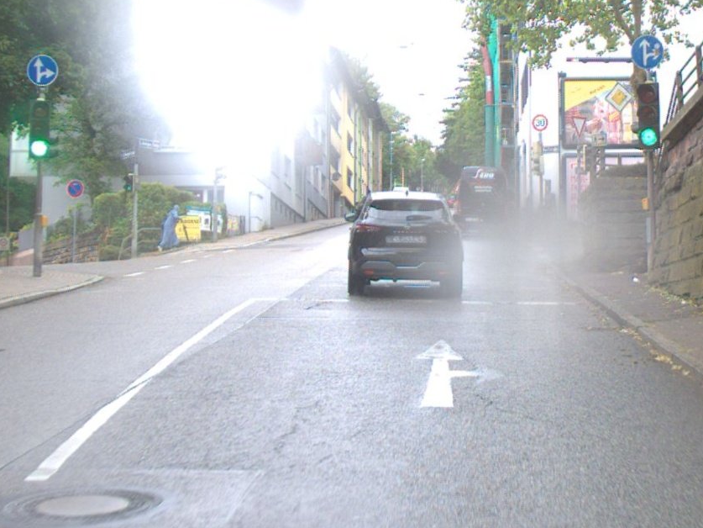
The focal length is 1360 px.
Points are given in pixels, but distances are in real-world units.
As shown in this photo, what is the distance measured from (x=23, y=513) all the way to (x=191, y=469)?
1175 mm

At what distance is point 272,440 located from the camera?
347 inches

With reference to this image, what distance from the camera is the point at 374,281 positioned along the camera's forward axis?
2114 cm

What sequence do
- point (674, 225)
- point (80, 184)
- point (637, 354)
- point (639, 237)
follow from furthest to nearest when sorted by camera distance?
point (80, 184) > point (639, 237) > point (674, 225) > point (637, 354)

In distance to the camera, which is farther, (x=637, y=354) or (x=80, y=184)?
(x=80, y=184)

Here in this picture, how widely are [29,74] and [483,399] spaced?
23.8 meters

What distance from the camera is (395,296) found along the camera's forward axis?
20.8m

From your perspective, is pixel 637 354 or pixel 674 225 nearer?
pixel 637 354

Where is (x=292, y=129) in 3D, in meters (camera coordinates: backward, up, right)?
(-65.24, 6.16, -2.78)

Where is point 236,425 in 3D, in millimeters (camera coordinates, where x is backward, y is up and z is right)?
(-9317, -1031, -767)

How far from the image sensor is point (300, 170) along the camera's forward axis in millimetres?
77265

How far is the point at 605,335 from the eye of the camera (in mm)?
15417

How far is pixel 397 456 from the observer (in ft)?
27.0

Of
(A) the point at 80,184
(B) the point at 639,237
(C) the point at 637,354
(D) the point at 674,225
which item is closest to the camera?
(C) the point at 637,354

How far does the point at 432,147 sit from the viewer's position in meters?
20.7

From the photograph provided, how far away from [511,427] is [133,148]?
48735 millimetres

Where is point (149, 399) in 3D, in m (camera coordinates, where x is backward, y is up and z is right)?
(-10.63, -0.98, -1.54)

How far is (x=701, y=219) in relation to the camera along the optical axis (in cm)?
1900

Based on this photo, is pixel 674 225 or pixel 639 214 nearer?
pixel 674 225

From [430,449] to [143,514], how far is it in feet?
6.86

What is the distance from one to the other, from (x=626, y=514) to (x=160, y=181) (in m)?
52.4

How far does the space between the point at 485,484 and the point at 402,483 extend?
45cm

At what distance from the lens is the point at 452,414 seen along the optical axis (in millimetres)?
9806
